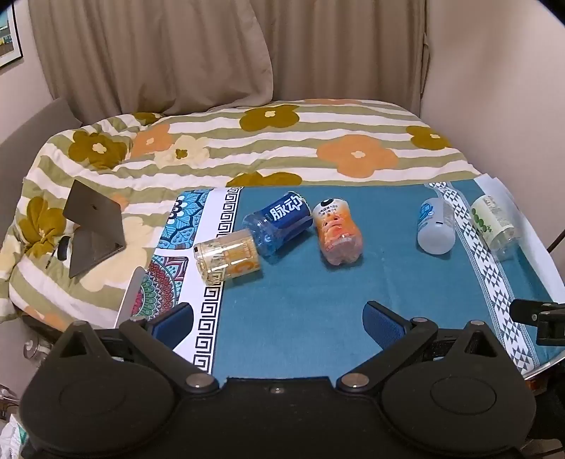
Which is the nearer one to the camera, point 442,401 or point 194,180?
point 442,401

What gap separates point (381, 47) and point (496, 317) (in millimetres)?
1451

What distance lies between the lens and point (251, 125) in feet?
3.408

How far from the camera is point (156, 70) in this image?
111.6 centimetres

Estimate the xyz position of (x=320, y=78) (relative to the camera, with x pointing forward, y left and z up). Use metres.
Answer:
(1.236, -0.239, 0.922)

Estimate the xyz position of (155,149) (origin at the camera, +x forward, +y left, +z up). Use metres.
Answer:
(1.032, 0.546, 0.425)

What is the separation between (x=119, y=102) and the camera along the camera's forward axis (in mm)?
1203

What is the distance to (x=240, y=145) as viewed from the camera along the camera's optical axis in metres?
0.966

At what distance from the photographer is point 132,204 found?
0.820m

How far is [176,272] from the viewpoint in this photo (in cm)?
37.7

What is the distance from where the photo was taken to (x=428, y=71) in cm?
102.8

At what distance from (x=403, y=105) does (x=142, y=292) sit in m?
1.628

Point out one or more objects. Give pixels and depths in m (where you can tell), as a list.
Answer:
- teal cloth (300, 300): 0.335 m
- flowered quilt (283, 148): 0.911 m
- wall (494, 88)
- white cup (435, 226): 0.324 m
- orange cup (339, 233): 0.328 m
- blue cup (279, 222): 0.350 m

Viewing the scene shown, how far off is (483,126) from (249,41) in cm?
112.1

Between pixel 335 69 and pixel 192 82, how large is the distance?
2.574ft

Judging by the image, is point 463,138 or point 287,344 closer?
point 287,344

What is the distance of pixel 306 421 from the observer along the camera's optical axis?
4.9 cm
